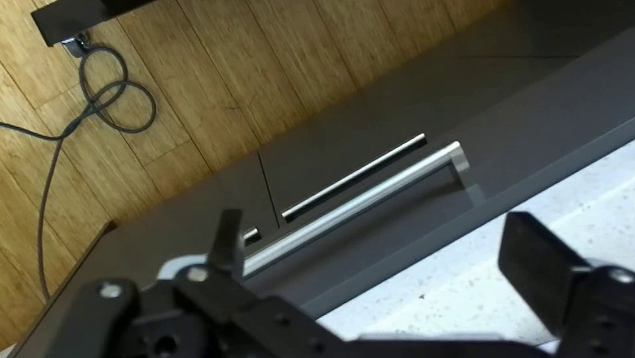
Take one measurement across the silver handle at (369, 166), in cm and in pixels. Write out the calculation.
Actual span ~ 17.2 cm
Endpoints: (283, 217), (424, 135)
Span in pixels = sqrt((424 - 283)**2 + (217 - 135)**2) = 163 px
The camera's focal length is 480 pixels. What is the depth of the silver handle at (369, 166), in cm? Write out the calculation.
Depth = focal length * actual span / span in pixels = 480 * 17.2 / 163 = 50.7 cm
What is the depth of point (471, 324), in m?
0.30
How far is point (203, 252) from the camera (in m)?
0.62
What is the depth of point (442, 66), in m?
0.86
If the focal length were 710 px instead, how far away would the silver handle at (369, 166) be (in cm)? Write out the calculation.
Depth = focal length * actual span / span in pixels = 710 * 17.2 / 163 = 74.9 cm
